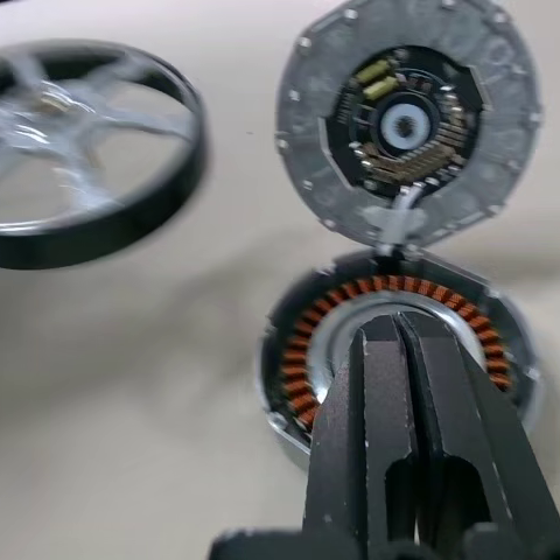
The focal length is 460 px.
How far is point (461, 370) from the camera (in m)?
0.074
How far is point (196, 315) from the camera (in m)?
0.208
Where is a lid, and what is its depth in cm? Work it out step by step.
Position in the image: (410, 105)
Endpoints: (278, 124), (539, 124)
Apparent span = 539 - 278 = 261 px
Actual span: about 9.1 cm
Distance = focal length * actual span / apparent span = 460 * 9.1 / 261 = 16.0 cm
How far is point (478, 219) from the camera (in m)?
0.175
